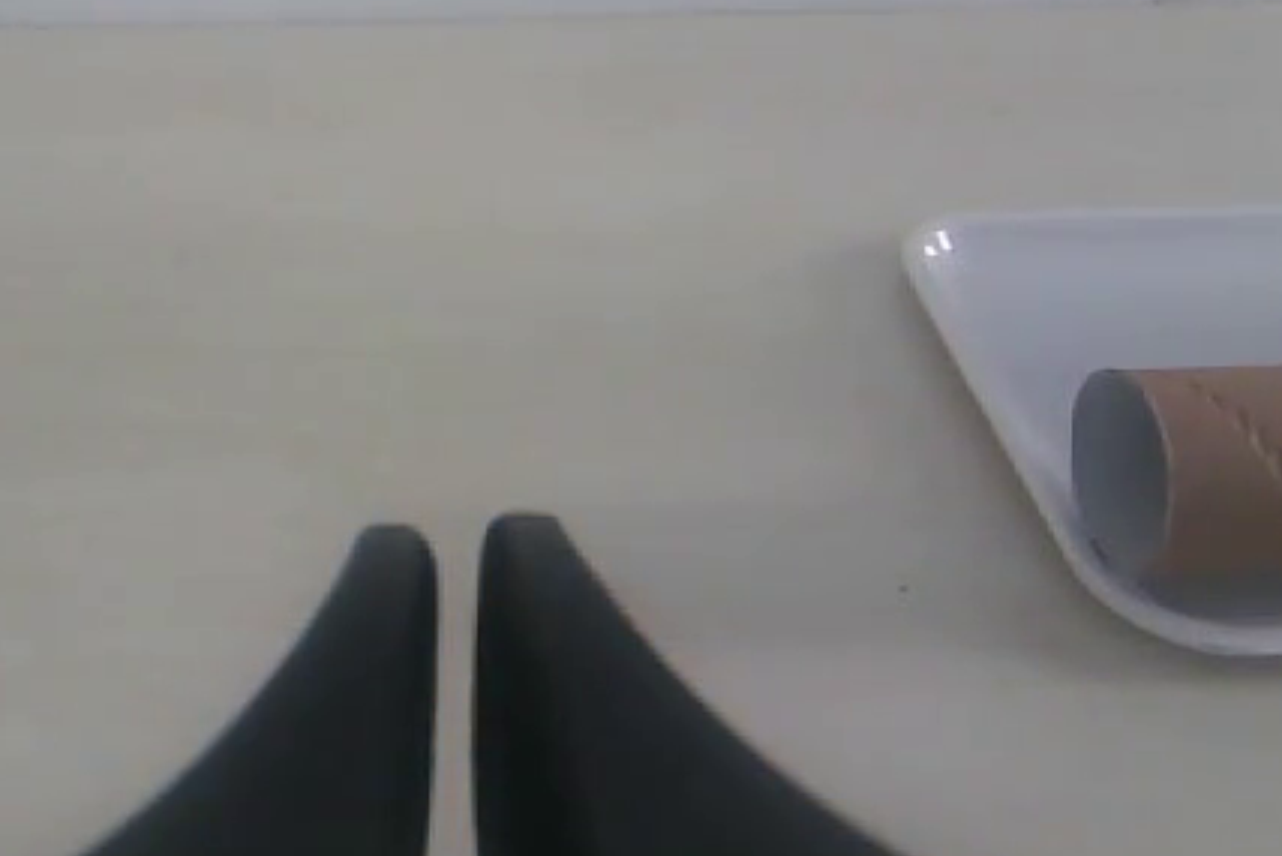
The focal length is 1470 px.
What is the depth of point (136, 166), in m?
0.566
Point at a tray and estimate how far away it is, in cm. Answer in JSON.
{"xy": [1184, 292], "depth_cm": 48.2}
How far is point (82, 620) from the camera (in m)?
0.368
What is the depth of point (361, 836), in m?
0.070
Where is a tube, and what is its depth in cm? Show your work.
Pixel: (1271, 464)
Opposite edges: (1245, 369), (1252, 576)
Size in pixels = √((1252 - 1245)² + (576 - 369)²) = 207 px
True size ≈ 4.9 cm
Depth = focal length · true size / size in pixels = 1470 · 4.9 / 207 = 34.8 cm
